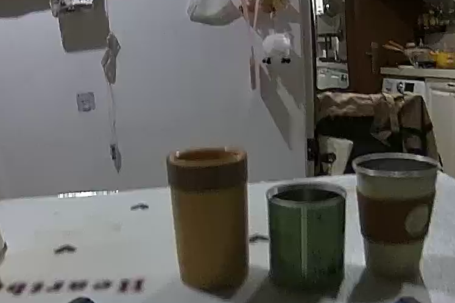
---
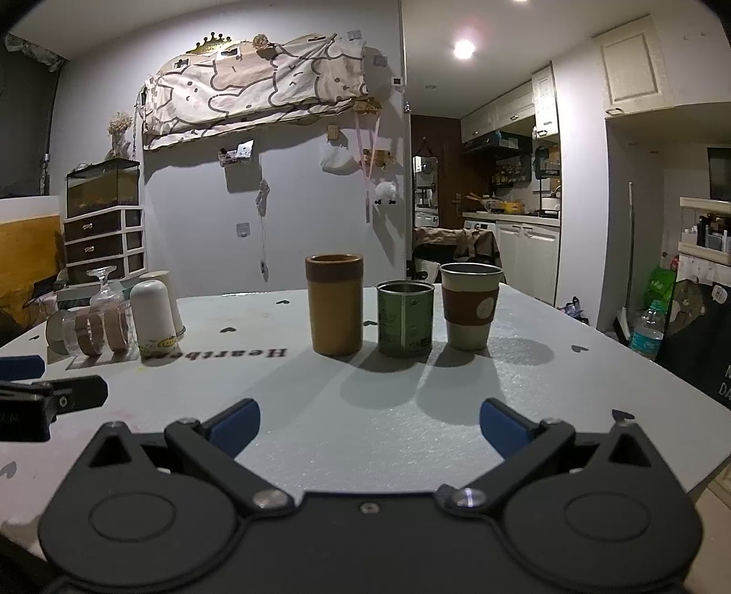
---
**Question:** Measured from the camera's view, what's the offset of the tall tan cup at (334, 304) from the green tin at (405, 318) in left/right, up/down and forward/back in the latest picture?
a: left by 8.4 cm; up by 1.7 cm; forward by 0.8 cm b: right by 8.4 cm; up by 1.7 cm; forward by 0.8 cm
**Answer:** a

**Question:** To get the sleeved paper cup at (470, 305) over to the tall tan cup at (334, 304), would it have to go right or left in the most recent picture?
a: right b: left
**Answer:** b

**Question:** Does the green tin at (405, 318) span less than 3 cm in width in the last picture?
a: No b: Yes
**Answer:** a

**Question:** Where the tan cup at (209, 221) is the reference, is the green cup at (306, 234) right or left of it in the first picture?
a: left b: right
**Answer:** b

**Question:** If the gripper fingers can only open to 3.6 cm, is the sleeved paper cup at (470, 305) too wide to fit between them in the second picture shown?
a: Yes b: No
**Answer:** a

